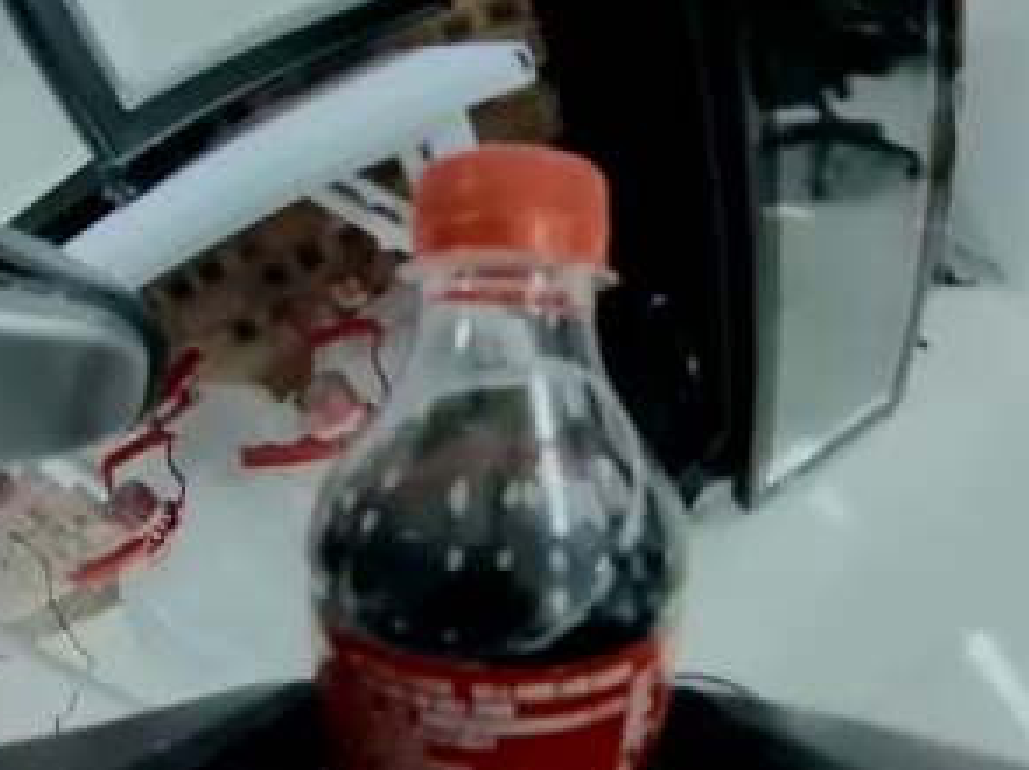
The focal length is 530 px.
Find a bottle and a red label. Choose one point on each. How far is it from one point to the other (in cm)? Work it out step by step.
Bottle: at (498, 530), depth ≈ 6.4 cm
Red label: at (474, 761), depth ≈ 6.4 cm
Difference in the image plane ≈ 3.2 cm
Depth difference = 6.4 - 6.4 = 0.0 cm
Total distance = sqrt(difference in the image plane^2 + depth difference^2) = sqrt(3.2^2 + 0.0^2) = 3.2 cm
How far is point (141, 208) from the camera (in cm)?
29.7
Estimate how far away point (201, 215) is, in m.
0.216
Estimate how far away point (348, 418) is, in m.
0.508
